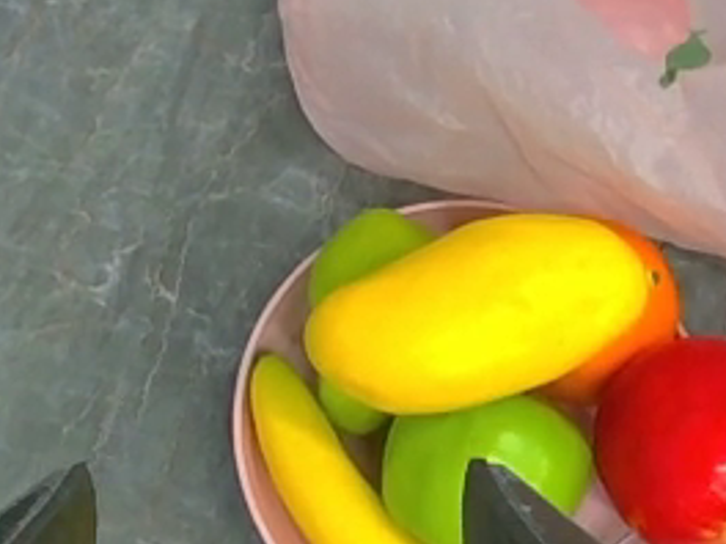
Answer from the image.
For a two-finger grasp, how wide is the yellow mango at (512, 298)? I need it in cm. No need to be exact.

Around 6 cm, I'd say.

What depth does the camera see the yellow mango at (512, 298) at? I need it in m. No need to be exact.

Depth: 0.36 m.

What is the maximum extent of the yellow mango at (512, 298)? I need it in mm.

About 111 mm.

